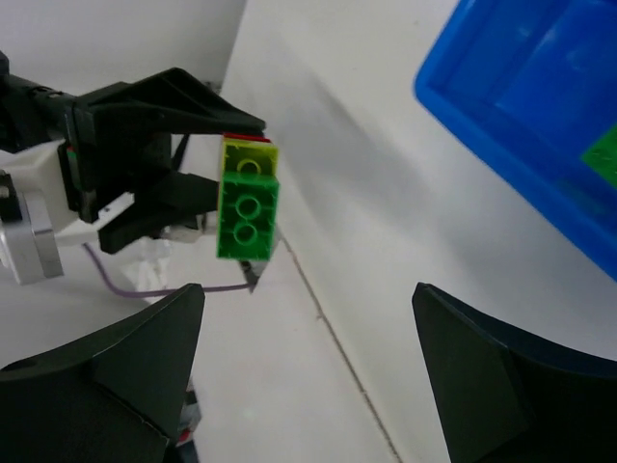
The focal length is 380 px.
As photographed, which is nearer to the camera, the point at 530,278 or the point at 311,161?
the point at 530,278

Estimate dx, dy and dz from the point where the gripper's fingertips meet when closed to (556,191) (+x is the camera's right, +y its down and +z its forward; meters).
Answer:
(0.116, -0.042, 0.027)

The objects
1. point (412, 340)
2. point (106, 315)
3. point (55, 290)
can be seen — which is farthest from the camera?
point (106, 315)

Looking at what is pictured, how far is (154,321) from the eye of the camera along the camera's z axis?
0.340 ft

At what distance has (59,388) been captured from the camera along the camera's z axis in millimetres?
63

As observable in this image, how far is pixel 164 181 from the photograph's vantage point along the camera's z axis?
0.317m

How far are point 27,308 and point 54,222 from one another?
40.87 inches

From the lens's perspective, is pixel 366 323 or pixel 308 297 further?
pixel 308 297

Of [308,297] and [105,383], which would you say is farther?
[308,297]

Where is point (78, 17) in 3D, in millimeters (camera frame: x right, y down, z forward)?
(-387, -356, 612)

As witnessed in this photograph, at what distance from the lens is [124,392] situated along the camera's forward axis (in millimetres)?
85

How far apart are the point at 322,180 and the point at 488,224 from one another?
213mm

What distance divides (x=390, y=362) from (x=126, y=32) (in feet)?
2.254

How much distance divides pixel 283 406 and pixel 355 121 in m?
0.392

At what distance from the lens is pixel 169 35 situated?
0.685 m

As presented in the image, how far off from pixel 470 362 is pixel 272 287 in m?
0.463

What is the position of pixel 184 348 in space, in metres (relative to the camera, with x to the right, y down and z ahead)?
(-0.044, 0.037, 0.126)

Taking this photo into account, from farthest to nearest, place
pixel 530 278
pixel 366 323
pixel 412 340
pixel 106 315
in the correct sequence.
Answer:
pixel 106 315 > pixel 366 323 > pixel 412 340 > pixel 530 278

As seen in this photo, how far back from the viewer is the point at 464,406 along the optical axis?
0.335ft

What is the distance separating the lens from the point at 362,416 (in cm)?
40.3

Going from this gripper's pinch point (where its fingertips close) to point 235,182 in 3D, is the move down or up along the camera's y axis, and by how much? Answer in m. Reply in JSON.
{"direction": "up", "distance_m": 0.052}

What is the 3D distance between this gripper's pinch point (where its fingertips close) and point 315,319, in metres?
0.326

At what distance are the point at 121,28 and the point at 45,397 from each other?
75.9 cm

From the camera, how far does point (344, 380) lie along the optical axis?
425 mm

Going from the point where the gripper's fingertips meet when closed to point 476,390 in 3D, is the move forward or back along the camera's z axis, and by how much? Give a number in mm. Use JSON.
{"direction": "back", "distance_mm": 54}

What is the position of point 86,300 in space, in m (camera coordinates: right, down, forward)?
(-0.687, 0.193, 1.127)

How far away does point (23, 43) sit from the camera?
1.992 feet
